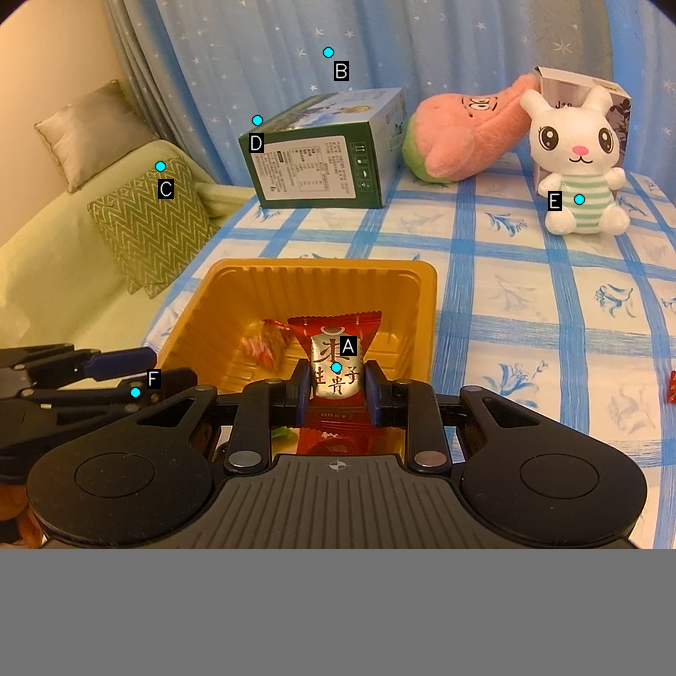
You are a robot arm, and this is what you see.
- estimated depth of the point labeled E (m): 0.278
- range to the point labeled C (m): 0.978
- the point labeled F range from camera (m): 0.135
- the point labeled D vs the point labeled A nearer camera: point labeled A
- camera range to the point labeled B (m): 0.598
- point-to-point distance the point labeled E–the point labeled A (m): 0.349
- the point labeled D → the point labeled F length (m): 1.040
